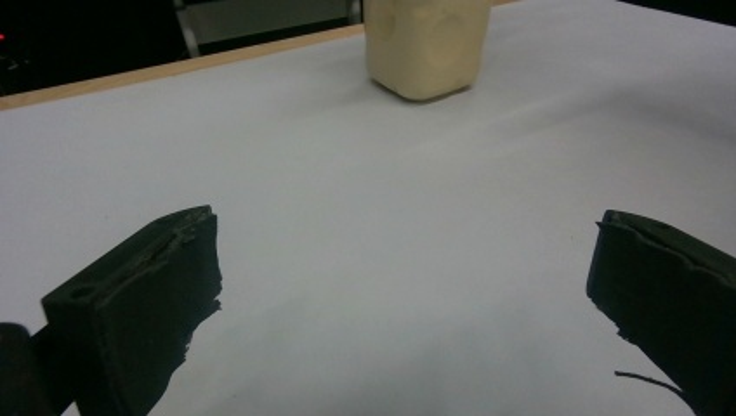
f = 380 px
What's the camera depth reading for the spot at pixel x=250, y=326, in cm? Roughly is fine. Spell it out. Seventeen centimetres.
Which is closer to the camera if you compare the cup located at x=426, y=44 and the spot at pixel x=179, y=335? The spot at pixel x=179, y=335.
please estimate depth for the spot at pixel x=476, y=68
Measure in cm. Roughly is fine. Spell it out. Thirty-two centimetres.
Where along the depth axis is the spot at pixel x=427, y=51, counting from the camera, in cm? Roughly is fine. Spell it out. Twenty-eight centimetres.
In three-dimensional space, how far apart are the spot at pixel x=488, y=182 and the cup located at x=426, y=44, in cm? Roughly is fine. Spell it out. Twelve centimetres.
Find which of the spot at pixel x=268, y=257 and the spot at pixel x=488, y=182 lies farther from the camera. The spot at pixel x=488, y=182.
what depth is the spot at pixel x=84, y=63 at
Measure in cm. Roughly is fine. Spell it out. One hundred thirty-seven centimetres.
